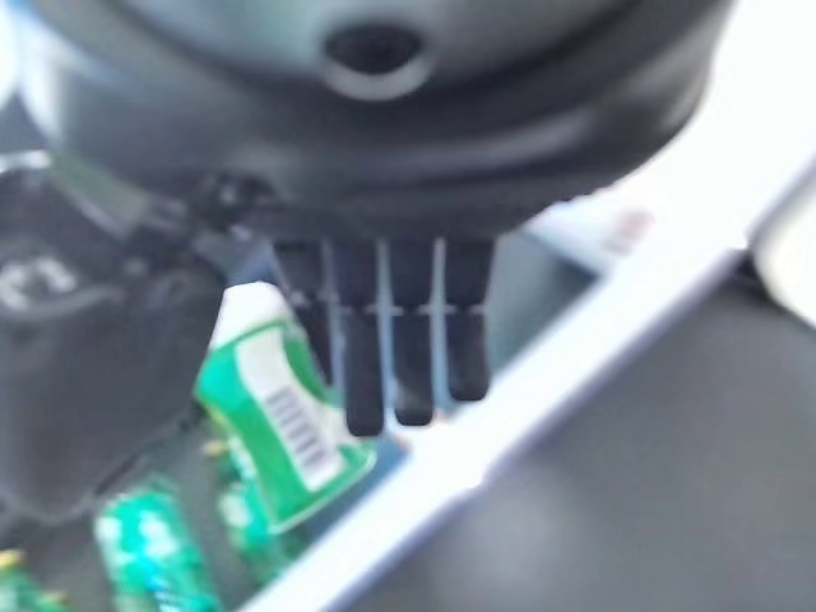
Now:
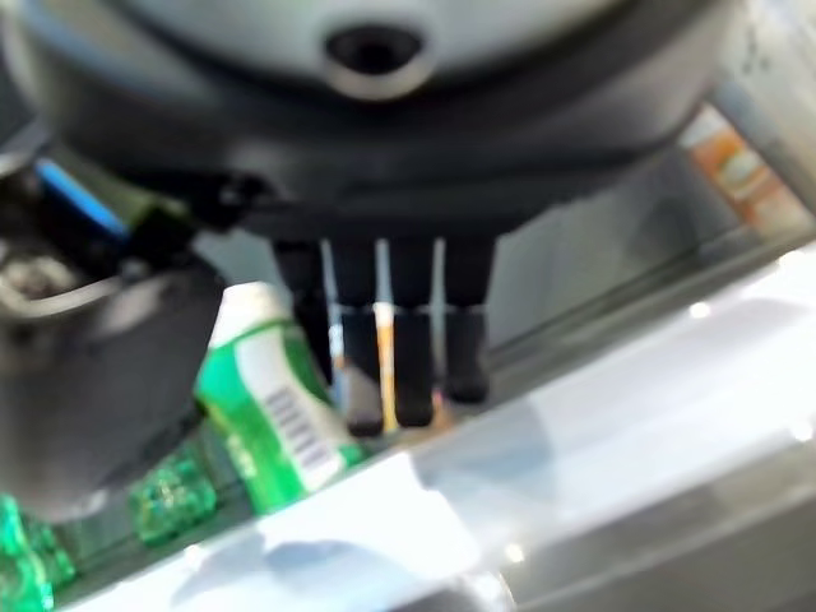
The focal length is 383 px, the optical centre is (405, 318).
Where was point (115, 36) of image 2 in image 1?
on the gripper
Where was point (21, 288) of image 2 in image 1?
on the gripper
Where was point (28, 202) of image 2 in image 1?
on the gripper
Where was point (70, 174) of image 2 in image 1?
on the gripper
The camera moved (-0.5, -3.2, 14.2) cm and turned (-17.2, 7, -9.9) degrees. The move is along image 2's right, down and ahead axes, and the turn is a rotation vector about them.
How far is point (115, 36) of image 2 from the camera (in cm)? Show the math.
Same point in image 1: it moves with the camera, so can't triangulate
Depth by eye ≈ 4.1 cm
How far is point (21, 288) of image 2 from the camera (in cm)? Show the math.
Same point in image 1: it moves with the camera, so can't triangulate
Depth by eye ≈ 5.6 cm
